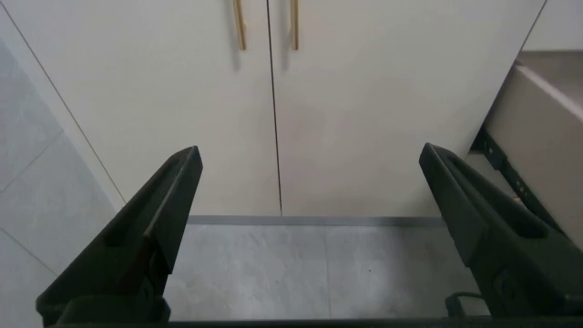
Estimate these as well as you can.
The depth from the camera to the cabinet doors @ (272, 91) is 21.5 inches.
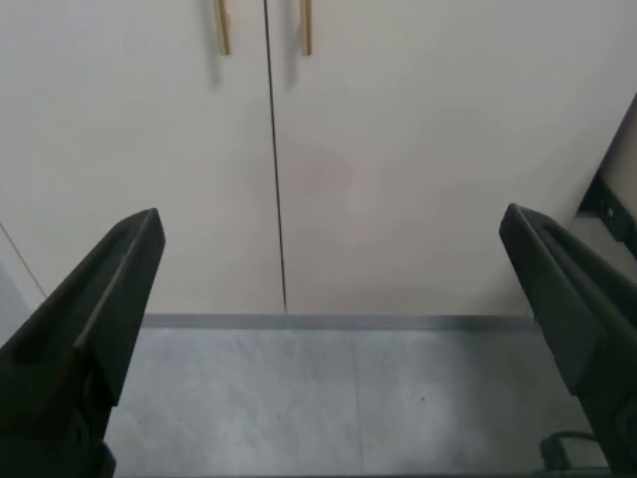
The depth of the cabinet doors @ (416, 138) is 22.1 inches.
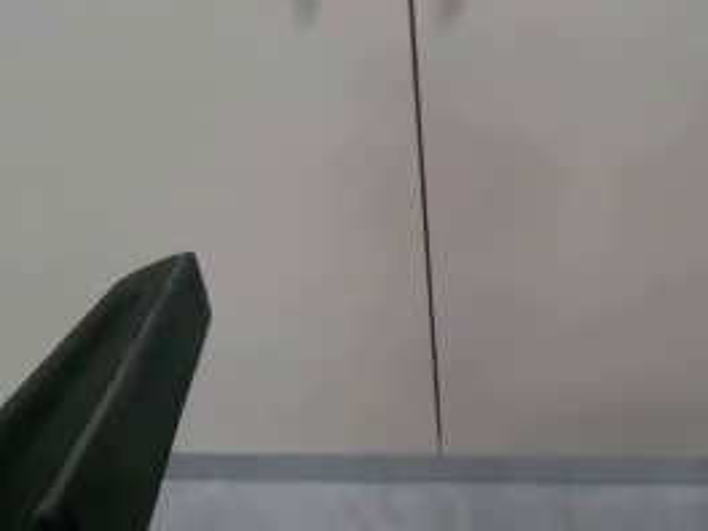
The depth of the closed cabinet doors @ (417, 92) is 21.8 inches.
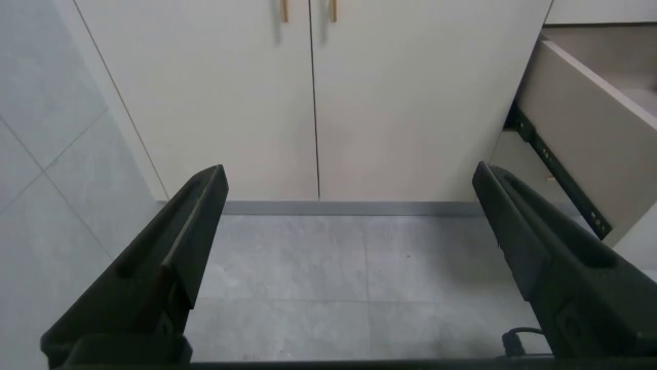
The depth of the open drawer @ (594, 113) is 19.6 inches.
